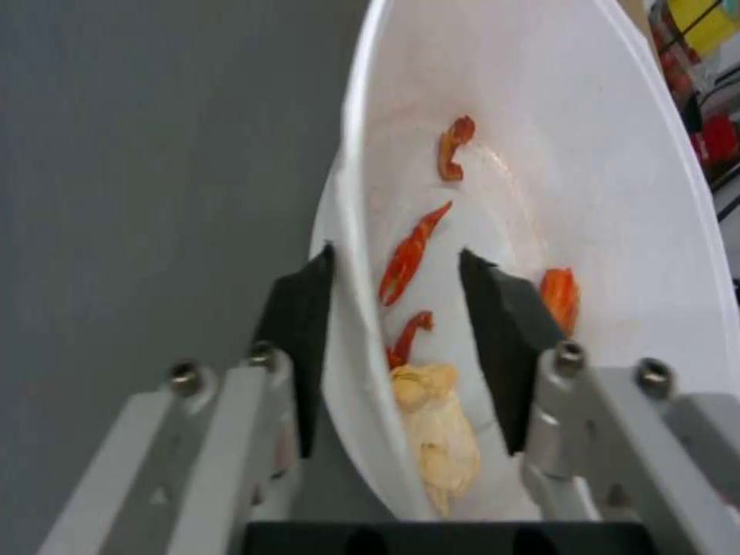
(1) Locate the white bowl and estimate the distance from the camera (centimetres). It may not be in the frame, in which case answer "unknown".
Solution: [616, 231], 23.1cm
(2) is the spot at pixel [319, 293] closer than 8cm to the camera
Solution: No.
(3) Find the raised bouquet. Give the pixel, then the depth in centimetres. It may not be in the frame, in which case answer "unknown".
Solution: unknown
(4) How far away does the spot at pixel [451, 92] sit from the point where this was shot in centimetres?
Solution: About 23.0cm.
